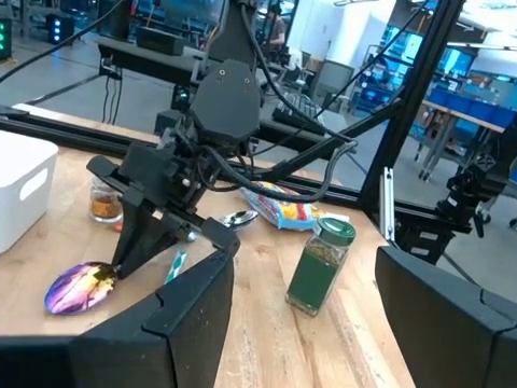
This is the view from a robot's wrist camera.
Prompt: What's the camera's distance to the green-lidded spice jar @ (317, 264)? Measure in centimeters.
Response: 37.5 cm

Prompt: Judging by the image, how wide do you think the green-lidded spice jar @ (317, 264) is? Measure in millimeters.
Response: 42 mm

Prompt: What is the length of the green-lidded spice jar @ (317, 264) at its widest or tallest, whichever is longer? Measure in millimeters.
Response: 111 mm

